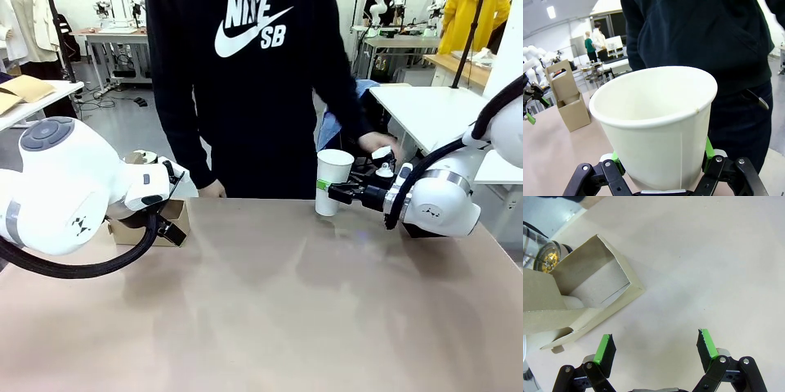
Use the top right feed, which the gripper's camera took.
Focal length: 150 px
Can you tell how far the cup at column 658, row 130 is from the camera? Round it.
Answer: The camera is 0.07 m from the cup at column 658, row 130.
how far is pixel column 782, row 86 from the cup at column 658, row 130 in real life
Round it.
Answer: About 3.31 m.
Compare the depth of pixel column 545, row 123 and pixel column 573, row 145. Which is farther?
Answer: Pixel column 545, row 123 sits farther back.
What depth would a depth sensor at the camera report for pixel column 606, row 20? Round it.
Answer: Depth: 5.60 m.
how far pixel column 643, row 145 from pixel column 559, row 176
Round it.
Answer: It comes to 0.32 m.
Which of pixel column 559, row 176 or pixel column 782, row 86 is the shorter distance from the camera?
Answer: The nearer one is pixel column 559, row 176.
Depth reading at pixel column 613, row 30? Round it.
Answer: Pixel column 613, row 30 sits about 5.86 m away.
